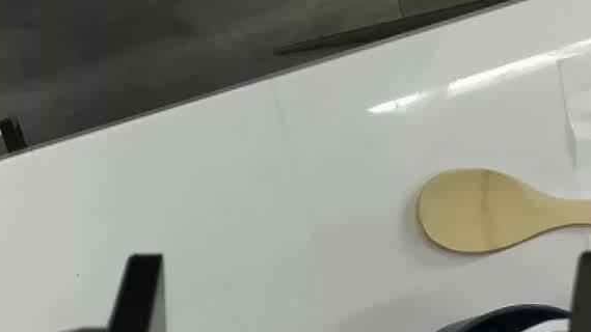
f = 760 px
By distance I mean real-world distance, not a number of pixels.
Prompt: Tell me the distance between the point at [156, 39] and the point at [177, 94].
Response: Just about 10.2 cm.

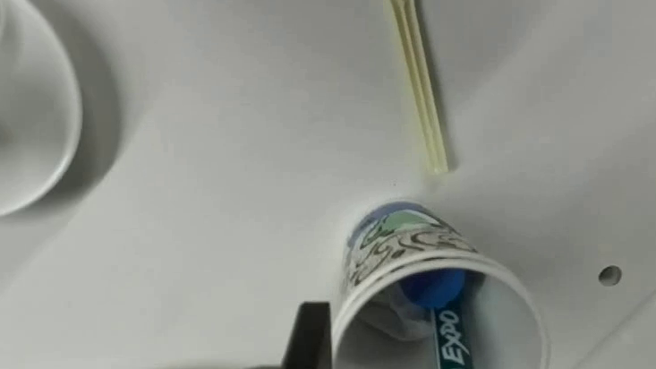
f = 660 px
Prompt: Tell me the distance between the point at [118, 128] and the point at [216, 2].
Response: Just about 7.8 cm.

